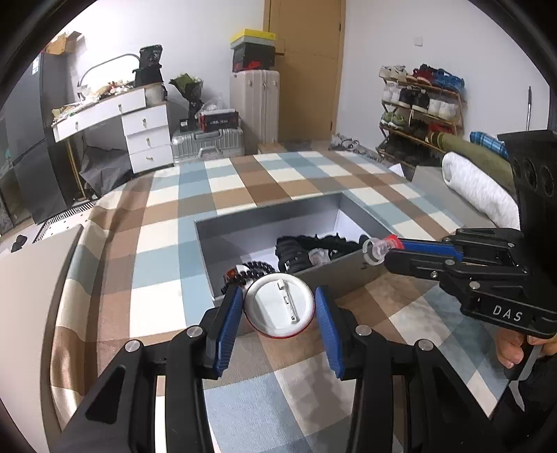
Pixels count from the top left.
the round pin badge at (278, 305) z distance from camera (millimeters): 121
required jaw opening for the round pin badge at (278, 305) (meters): 0.04
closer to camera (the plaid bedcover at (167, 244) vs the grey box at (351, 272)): grey box
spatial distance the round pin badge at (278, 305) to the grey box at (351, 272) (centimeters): 9
